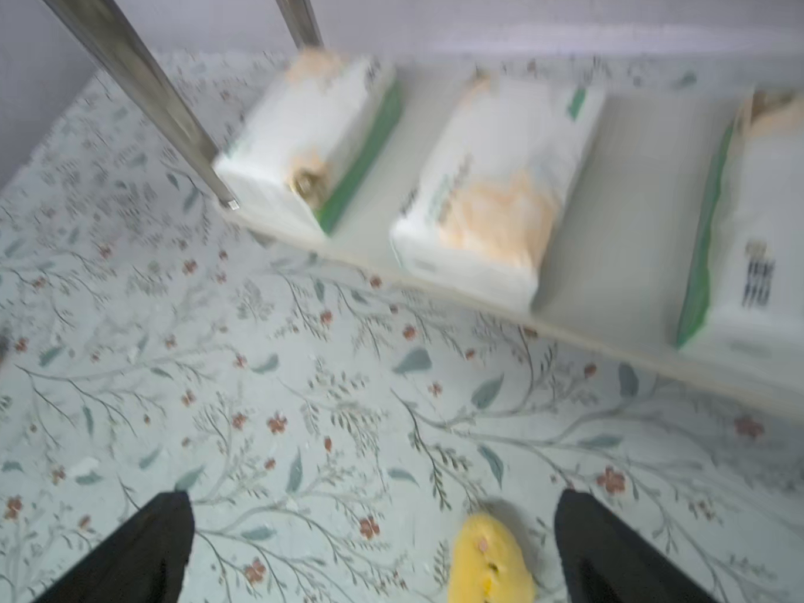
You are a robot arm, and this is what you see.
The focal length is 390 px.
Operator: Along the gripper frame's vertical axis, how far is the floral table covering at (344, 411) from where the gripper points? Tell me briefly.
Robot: You'd move 5.3 inches down.
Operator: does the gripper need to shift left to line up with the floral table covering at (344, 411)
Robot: yep
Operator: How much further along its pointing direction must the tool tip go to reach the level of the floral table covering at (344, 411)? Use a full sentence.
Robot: Along where the gripper points, the separation between its tips and the floral table covering at (344, 411) is 7.2 inches.
